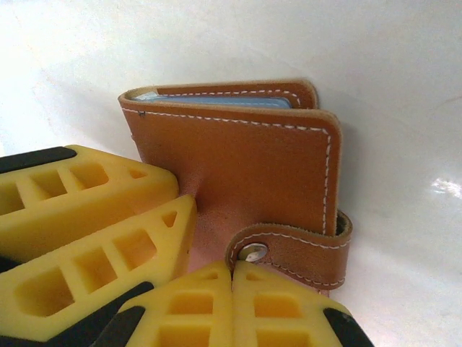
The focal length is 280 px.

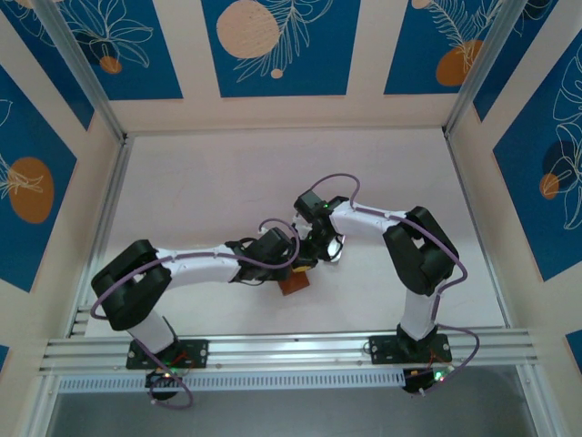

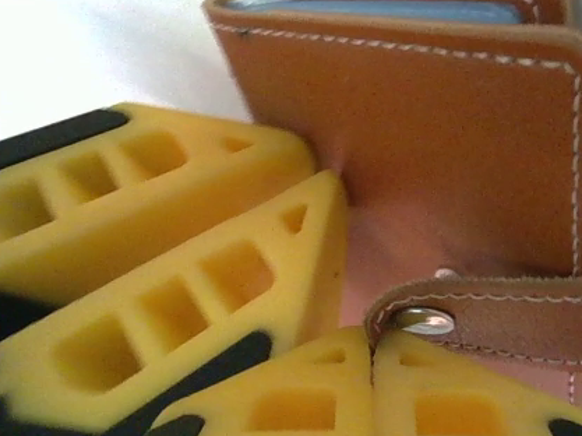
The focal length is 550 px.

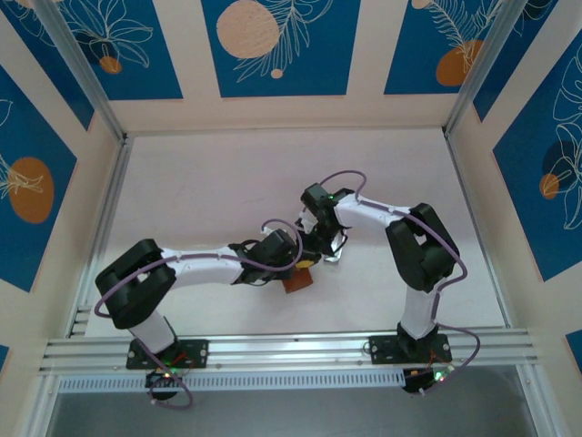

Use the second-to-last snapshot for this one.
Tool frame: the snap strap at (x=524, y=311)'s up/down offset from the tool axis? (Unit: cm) up by 1.3 centimeters
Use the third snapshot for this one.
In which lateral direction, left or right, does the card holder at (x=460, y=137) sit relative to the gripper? right
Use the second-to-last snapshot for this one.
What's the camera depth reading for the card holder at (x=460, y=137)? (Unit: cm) 8.2 centimeters
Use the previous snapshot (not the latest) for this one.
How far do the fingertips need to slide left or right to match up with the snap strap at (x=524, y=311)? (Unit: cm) right by 2.3 centimeters
